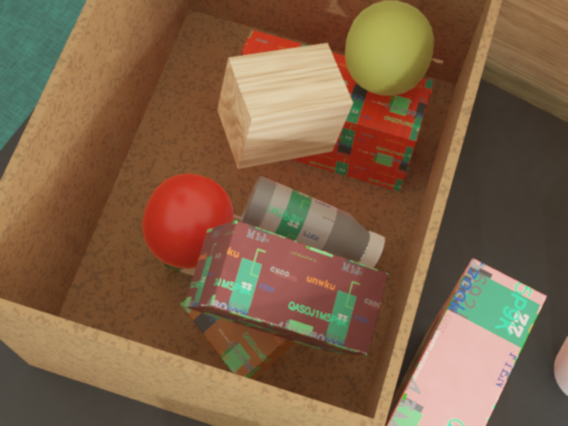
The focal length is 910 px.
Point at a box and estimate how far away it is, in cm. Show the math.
Position in the image: (287, 288)
Edge pixels: (198, 260), (377, 316)
Apparent size = sqrt((377 - 198)**2 + (316 - 260)**2) = 188 px
Physical size ~ 14.0 cm
Distance from the camera = focal length * physical size / apparent size = 910 * 14.0 / 188 = 67.8 cm
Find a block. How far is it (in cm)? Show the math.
Position in the image: (282, 105)
Edge pixels: (274, 51), (294, 157)
Apparent size = sqrt((294 - 274)**2 + (157 - 51)**2) = 108 px
Physical size ~ 9.1 cm
Distance from the camera = focal length * physical size / apparent size = 910 * 9.1 / 108 = 76.7 cm
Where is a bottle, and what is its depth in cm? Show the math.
Position in the image: (311, 222)
Edge pixels: (248, 197), (381, 250)
Apparent size = sqrt((381 - 248)**2 + (250 - 197)**2) = 143 px
Physical size ~ 12.2 cm
Distance from the camera = focal length * physical size / apparent size = 910 * 12.2 / 143 = 77.6 cm
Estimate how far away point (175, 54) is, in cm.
92.6
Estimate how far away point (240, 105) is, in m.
0.707
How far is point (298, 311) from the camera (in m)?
0.644
